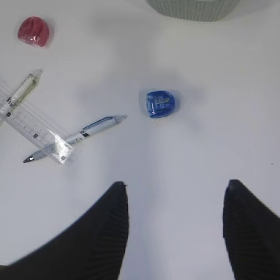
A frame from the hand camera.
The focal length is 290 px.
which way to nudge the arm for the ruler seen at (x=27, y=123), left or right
left
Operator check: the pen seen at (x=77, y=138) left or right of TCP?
left
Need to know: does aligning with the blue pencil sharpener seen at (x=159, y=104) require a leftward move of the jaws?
yes
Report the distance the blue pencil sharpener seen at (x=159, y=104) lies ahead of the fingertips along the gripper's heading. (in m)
approximately 0.278 m
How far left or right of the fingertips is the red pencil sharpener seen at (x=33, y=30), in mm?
left by 196 mm
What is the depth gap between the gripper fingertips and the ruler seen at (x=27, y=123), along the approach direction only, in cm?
approximately 28.5 cm
